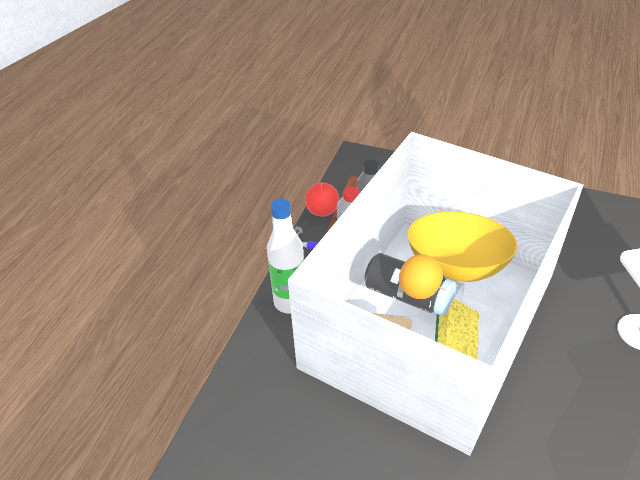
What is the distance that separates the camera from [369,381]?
93.4 cm

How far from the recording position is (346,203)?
3.831 feet

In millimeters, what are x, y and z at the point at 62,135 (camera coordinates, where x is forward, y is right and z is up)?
(2843, -1165, 473)

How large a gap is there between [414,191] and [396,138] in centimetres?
160.2

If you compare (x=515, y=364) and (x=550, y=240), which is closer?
(x=515, y=364)

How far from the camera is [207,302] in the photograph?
83.73 inches

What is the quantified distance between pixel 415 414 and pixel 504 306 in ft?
0.961

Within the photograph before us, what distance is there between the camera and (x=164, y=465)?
3.022 feet

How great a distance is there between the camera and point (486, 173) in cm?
107.6

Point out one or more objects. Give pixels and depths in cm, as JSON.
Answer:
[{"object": "jar", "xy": [389, 285], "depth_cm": 98.5}, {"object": "bottle", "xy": [283, 253], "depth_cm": 100.9}]

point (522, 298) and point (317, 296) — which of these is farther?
point (522, 298)

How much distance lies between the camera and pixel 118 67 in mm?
3257

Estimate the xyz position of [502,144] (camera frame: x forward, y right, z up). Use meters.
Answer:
(2.692, 0.782, 0.409)

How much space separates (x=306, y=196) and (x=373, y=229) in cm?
21.1

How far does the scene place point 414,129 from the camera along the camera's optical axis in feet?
9.151

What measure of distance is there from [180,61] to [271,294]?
245.6 cm

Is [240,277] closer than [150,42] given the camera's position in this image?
Yes

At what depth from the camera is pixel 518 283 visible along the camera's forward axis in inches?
44.89
